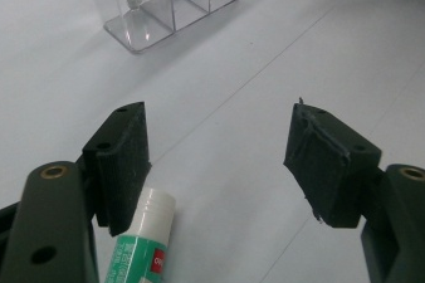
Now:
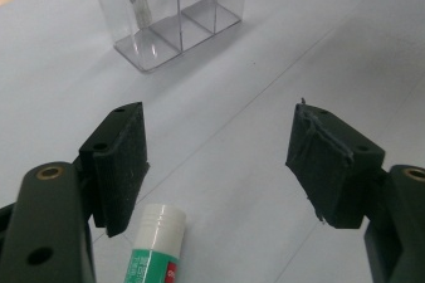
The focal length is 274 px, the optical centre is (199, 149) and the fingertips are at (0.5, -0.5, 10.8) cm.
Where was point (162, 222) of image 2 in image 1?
[149, 207]
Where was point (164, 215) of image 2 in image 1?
[152, 200]
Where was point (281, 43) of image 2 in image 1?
[279, 22]
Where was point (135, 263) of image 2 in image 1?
[119, 250]
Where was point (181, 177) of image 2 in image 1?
[172, 161]
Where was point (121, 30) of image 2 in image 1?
[111, 10]
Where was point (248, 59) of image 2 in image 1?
[244, 39]
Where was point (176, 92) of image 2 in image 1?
[168, 73]
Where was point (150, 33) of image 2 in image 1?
[141, 12]
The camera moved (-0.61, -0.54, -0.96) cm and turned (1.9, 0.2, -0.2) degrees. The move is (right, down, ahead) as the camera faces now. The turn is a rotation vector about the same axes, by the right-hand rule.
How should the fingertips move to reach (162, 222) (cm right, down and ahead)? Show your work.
Match in image 1: (149, 207)
Lens distortion: small
Without the rotation = (149, 207) rotated by (-1.9, -0.2, 0.2) degrees = (147, 216)
Disparity in x = 147 - 162 = -15 px
Pixels from centre = 147 - 199 = -52 px
Depth = (focal length * move right - pixels from centre * move ahead) / disparity = (274 * (-0.61) - (-52) * (-0.96)) / (-15) = (-167.14 - 49.92) / (-15) = -217.06 / (-15) = 14.5 cm
Right of the camera = (x - centre x) * depth / focal length = (162 - 199) * 14.5 / 274 = -2.0 cm
Down from the camera = (y - centre y) * depth / focal length = (222 - 149) * 14.5 / 274 = 3.9 cm
From the fingertips = (right, down, depth) - fingertips = (-2.0, 3.9, 14.5) - (0.5, -0.5, 10.8) = (-2.5, 4.4, 3.7) cm
Is that point where the fingertips would close? no
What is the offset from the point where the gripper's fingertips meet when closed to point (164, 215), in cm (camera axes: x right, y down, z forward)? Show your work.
Match in image 1: (152, 200)
Lens distortion: small
Without the rotation = (152, 200) rotated by (-1.9, -0.2, 0.2) degrees = (150, 209)
Disparity in x = 150 - 164 = -14 px
Pixels from centre = 150 - 199 = -49 px
Depth = (focal length * move right - pixels from centre * move ahead) / disparity = (274 * (-0.61) - (-49) * (-0.96)) / (-14) = (-167.14 - 47.04) / (-14) = -214.18 / (-14) = 15.3 cm
Right of the camera = (x - centre x) * depth / focal length = (164 - 199) * 15.3 / 274 = -2.0 cm
Down from the camera = (y - centre y) * depth / focal length = (215 - 149) * 15.3 / 274 = 3.7 cm
From the fingertips = (right, down, depth) - fingertips = (-2.0, 3.7, 15.3) - (0.5, -0.5, 10.8) = (-2.5, 4.2, 4.5) cm
Is that point where the fingertips would close? no
